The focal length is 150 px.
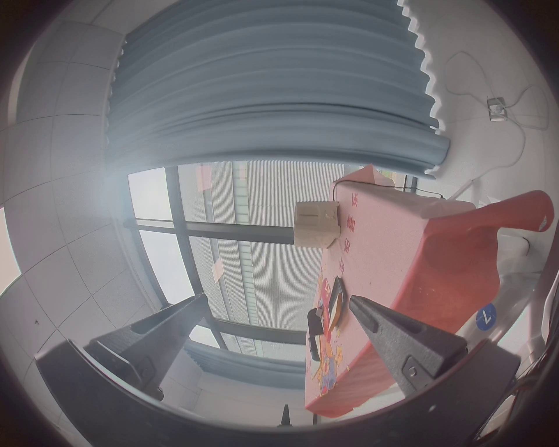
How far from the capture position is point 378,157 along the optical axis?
736 millimetres

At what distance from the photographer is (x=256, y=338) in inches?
62.26

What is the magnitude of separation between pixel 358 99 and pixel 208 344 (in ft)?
11.998

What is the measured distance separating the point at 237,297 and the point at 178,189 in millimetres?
1247

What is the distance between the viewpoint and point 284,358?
1916 mm

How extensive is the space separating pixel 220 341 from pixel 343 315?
2.571 m

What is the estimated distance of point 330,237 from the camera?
21.03 inches

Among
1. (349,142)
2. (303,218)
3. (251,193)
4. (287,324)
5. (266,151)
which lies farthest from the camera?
(287,324)

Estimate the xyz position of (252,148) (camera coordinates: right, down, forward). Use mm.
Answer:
(-154, -425, 808)

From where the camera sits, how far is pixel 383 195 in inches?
10.61

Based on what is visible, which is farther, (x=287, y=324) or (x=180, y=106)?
(x=287, y=324)

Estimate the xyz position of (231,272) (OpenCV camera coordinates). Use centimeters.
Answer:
(-46.4, 48.4, 139.2)

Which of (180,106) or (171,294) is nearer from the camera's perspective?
(180,106)

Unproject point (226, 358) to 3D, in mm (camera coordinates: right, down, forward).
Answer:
(-826, 2142, 1801)

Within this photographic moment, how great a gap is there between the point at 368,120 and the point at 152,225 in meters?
1.943

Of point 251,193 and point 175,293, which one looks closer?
point 251,193

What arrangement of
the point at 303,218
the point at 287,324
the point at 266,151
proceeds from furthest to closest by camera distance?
the point at 287,324 > the point at 266,151 > the point at 303,218

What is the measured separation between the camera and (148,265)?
1.559 m

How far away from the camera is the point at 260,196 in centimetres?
108.7

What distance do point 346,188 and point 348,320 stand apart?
1.249 ft

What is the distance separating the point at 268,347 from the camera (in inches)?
71.77

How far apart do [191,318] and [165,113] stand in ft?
4.187

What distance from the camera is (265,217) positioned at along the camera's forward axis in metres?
1.141
